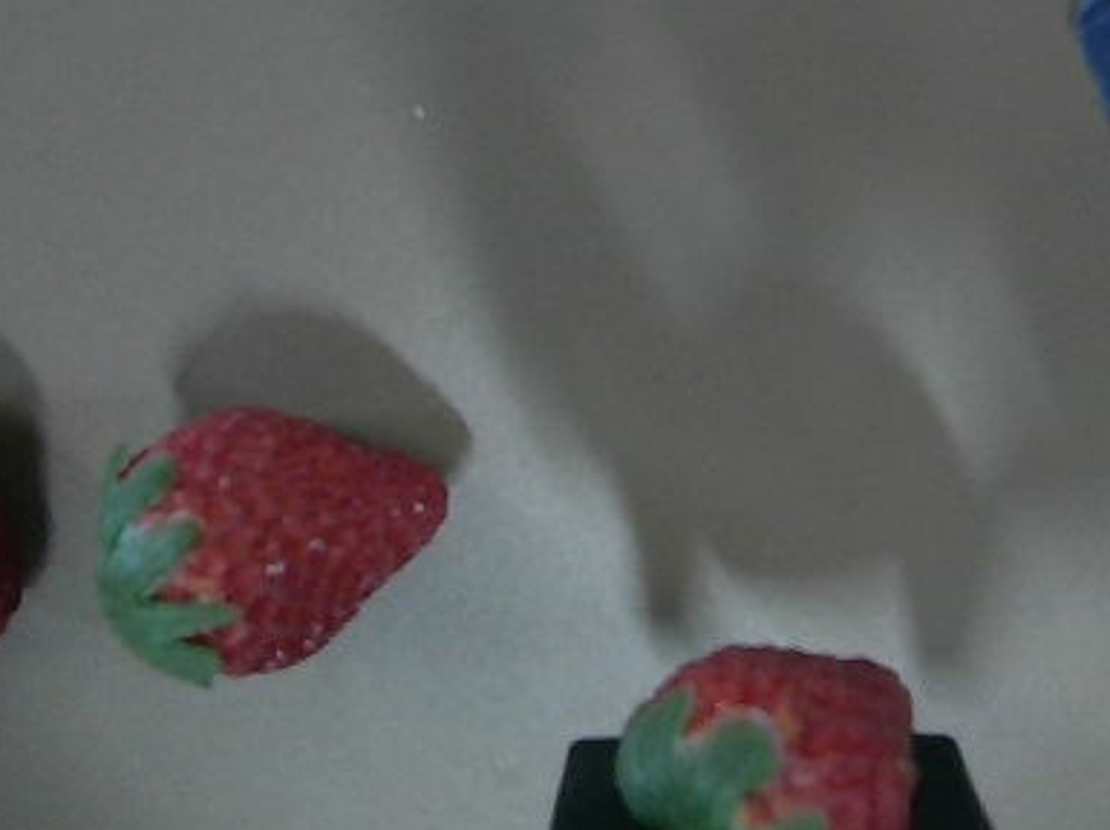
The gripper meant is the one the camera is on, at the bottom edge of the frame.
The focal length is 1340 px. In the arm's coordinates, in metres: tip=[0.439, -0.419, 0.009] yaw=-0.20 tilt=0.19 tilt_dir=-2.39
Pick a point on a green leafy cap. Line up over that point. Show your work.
Green leafy cap: at (142, 557)
Spot straight below the gripper: (757, 820)
Gap right in the picture ≈ -0.066 m
Gap up in the picture ≈ 0.039 m
Picture right, in the arm's axes = (cos(yaw), sin(yaw)) = (cos(-0.20), sin(-0.20)) = (0.980, -0.199)
Picture up, in the arm's axes = (-sin(yaw), cos(yaw)) = (0.199, 0.980)
Move = gap right * picture right + gap up * picture up = -0.066 * (0.980, -0.199) + 0.039 * (0.199, 0.980) = (-0.057, 0.051) m
New position = tip + move = (0.439, -0.419) + (-0.057, 0.051) = (0.382, -0.368) m
Length of the move = sqrt((-0.057)^2 + 0.051^2) = 0.076 m
Already lined up (within 0.02 m)? 0.076 >= 0.02, so no
